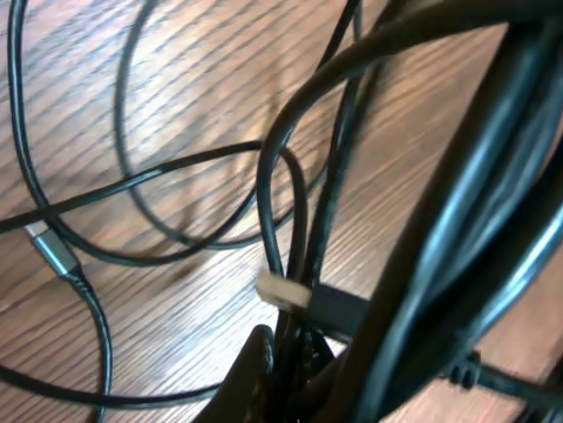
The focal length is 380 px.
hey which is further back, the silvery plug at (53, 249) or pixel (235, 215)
Pixel (235, 215) is more distant.

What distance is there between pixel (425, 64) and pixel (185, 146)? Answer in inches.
roughly 6.8 in

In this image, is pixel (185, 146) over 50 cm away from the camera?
no

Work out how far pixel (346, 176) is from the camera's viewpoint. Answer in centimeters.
That's 24.4 cm.

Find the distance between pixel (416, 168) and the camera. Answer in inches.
Depth: 10.5 in.

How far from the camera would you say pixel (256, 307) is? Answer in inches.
The camera is 8.9 in from pixel (256, 307).

